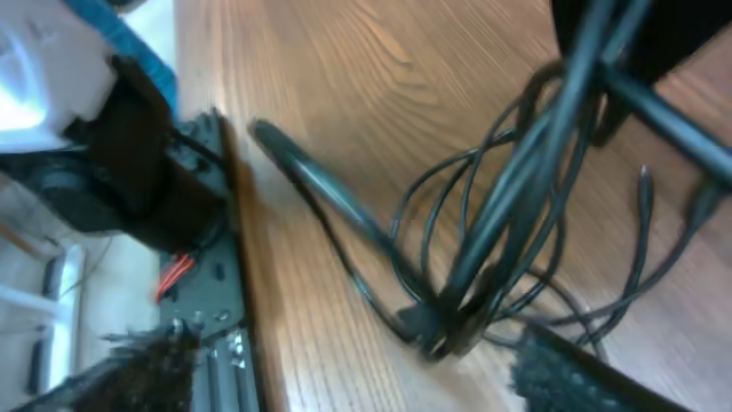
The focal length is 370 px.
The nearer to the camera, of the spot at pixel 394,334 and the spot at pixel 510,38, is the spot at pixel 394,334.
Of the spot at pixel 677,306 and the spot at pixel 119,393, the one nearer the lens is the spot at pixel 119,393.
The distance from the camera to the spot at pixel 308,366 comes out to 25.2 centimeters.
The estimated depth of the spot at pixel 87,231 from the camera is 23.9 centimeters.
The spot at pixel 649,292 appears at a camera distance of 21.3 centimeters.
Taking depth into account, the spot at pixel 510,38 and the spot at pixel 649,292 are 24.5 centimeters apart.
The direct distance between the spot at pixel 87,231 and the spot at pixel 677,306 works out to 35.9 centimeters.
